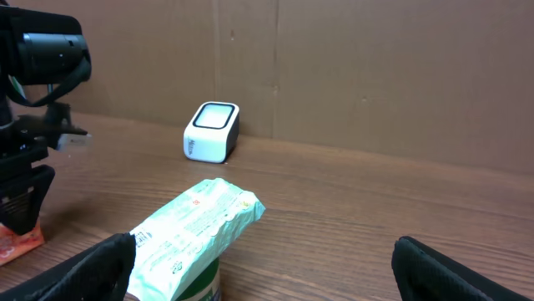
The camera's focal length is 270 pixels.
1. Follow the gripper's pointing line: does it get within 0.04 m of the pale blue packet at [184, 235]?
no
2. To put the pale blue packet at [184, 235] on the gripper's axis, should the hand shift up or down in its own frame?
down
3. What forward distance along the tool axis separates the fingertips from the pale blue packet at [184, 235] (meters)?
0.083
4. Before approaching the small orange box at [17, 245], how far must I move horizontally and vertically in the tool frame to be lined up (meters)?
left: 0.279 and down: 0.152
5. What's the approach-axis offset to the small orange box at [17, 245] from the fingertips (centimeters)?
15.6
